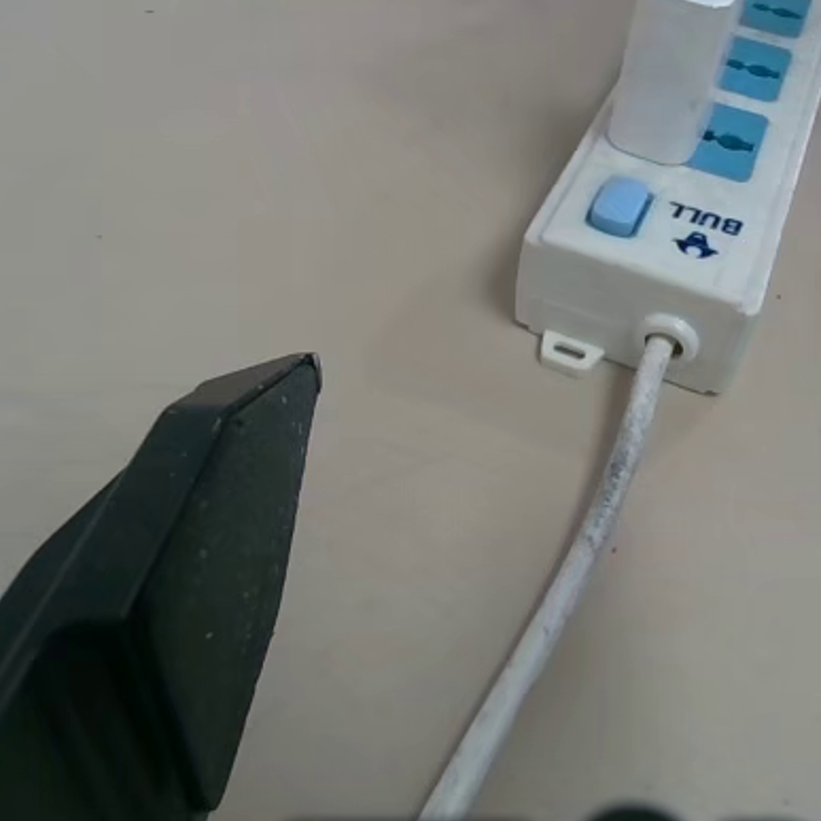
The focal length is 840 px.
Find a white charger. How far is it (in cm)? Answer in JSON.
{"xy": [682, 43], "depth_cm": 18.2}
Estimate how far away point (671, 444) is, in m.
0.20
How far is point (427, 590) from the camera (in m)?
0.17
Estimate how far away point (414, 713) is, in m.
0.16
